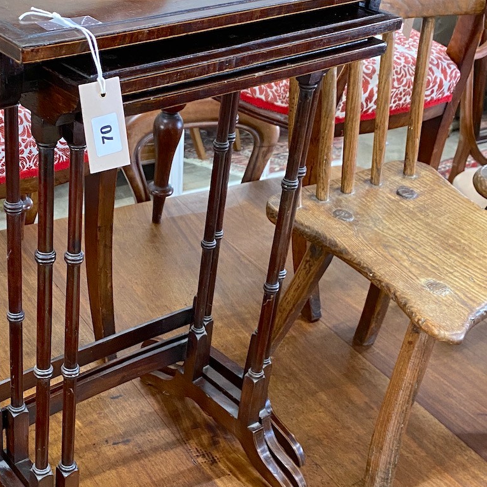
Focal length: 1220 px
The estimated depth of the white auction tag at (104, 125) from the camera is 110.1 centimetres.
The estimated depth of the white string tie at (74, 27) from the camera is 107.3 centimetres.
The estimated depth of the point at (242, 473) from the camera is 154.1 centimetres.
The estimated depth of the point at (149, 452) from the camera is 157.0 centimetres.
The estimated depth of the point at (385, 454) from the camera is 146.8 centimetres.
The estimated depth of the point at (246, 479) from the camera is 153.2 centimetres.
